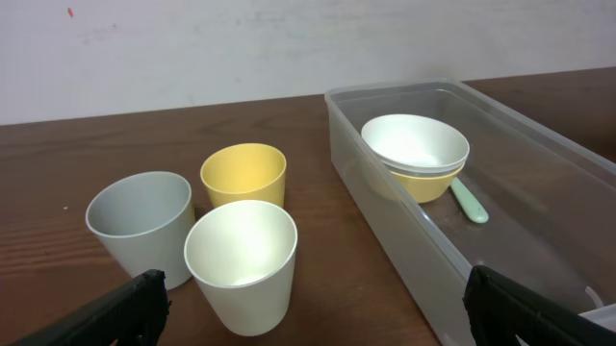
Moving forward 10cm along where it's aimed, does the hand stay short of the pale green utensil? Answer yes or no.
yes
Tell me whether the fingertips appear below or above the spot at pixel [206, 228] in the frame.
below
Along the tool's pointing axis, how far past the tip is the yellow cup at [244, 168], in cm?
21.5
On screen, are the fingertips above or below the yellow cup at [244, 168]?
below
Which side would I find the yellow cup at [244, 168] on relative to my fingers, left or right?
left
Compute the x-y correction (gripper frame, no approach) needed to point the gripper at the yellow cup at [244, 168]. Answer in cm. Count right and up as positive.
(-6.6, -6.2)
